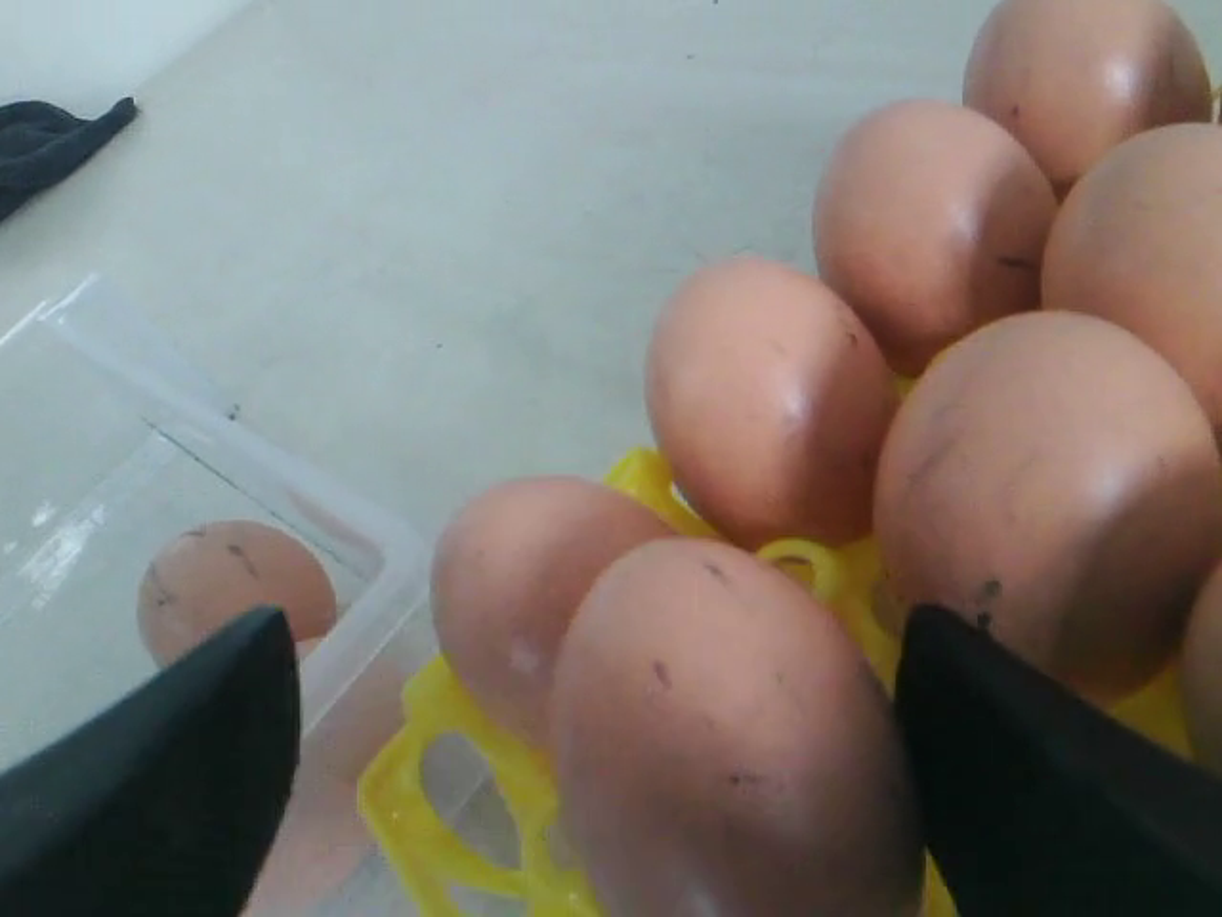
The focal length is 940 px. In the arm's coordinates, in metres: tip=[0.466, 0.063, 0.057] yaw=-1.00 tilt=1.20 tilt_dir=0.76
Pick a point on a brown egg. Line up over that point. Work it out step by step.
Brown egg: at (736, 736)
Where the gripper would land: (774, 870)
Gap right in the image ≈ 0.021 m (measured parallel to the ground, though from here the point appears left of the landing spot)
Gap up in the image ≈ -0.019 m (measured parallel to the ground, though from here the point appears above the landing spot)
Image right, in the arm's axes = (cos(yaw), sin(yaw)) = (cos(-1.00), sin(-1.00)) = (0.540, -0.841)
Image up, in the arm's axes = (-sin(yaw), cos(yaw)) = (0.841, 0.540)
Move = gap right × image right + gap up × image up = 0.021 × (0.540, -0.841) + (-0.019) × (0.841, 0.540) = (-0.005, -0.028) m
Target = tip + move = (0.466, 0.063) + (-0.005, -0.028) = (0.461, 0.035) m
Length of the move = √((-0.005)² + (-0.028)²) = 0.028 m
Lined up to begin with (within 0.02 m)? 0.028 ≥ 0.02, so no
